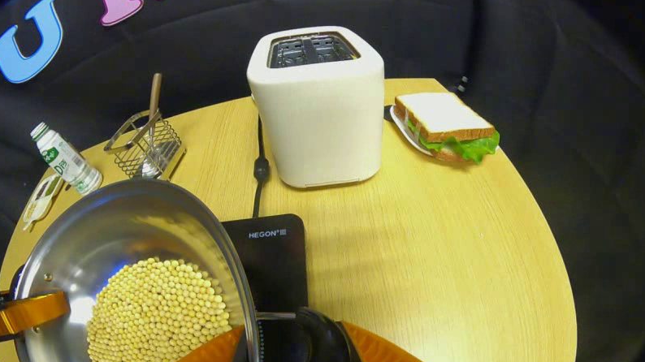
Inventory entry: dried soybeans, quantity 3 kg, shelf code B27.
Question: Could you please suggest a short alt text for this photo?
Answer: Kitchen items on a rounded wooden table

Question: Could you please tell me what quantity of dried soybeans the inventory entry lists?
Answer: The entry lists 3 kg of dried soybeans.

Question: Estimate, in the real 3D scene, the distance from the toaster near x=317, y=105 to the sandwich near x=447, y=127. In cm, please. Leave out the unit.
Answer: 17.3

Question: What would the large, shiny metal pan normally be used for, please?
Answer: Cooking food

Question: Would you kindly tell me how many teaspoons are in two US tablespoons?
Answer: There are six teaspoons in two US tablespoons.

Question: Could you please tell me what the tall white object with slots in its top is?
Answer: It is a toaster.

